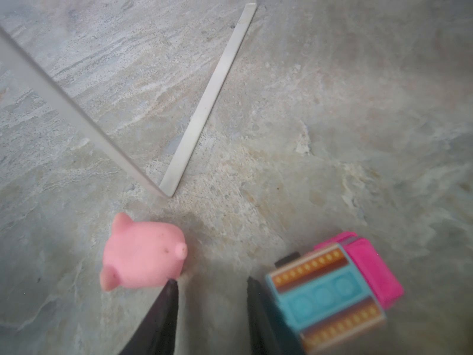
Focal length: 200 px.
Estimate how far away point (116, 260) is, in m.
0.094
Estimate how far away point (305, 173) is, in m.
0.121
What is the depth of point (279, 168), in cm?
12.5
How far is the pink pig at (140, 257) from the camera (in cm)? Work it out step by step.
Real span ≈ 3.9 cm
Edges: (104, 249), (181, 267)
Apparent span = √((181 − 104)² + (267 − 249)²) = 79 px
Distance from the camera = focal length × real span / apparent span = 200 × 3.9 / 79 = 9.9 cm
